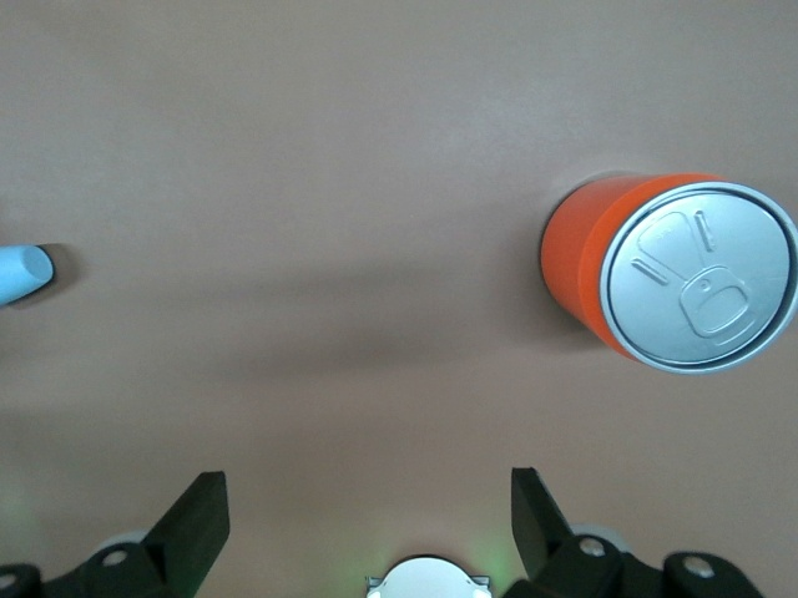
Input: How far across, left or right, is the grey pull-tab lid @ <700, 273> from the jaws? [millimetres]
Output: Right 262 mm.
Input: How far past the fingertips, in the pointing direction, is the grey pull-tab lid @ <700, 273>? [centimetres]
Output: 24.1 cm.
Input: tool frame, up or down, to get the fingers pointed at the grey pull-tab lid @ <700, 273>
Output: Up.
